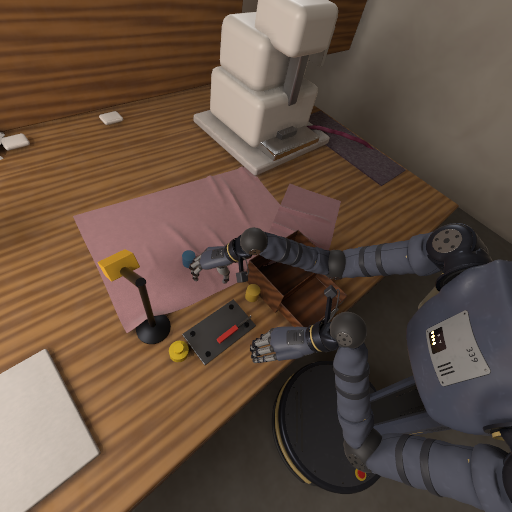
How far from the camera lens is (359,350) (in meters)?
0.599

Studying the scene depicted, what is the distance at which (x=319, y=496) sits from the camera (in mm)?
1399

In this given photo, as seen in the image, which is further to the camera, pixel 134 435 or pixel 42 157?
pixel 42 157

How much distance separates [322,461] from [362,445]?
0.741 metres

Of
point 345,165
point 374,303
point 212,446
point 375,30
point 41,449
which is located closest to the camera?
point 41,449

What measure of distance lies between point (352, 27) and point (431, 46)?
67.3 cm

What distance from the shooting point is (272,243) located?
31.35 inches

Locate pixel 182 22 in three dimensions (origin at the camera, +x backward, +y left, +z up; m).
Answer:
(-1.618, 0.395, 1.256)

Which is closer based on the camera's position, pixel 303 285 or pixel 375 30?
pixel 303 285

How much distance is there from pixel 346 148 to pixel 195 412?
1.613 meters

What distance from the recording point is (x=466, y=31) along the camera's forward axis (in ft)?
7.396

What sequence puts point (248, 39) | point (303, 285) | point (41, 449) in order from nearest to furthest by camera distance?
point (41, 449)
point (303, 285)
point (248, 39)

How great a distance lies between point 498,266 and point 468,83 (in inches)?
101.74

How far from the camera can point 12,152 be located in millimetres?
1360

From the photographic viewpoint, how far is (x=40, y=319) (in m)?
0.960

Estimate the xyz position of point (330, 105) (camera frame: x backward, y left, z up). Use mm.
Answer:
(-3381, -837, 1691)

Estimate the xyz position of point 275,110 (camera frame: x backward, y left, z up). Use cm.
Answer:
(-146.7, -9.5, 70.9)

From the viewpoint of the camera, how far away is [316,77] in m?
3.349

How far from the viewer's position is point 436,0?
2.299 metres

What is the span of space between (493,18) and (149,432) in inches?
125.67

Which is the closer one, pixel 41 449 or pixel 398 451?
pixel 398 451

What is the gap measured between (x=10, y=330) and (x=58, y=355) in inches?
6.93

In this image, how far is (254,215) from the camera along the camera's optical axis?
1.377 m
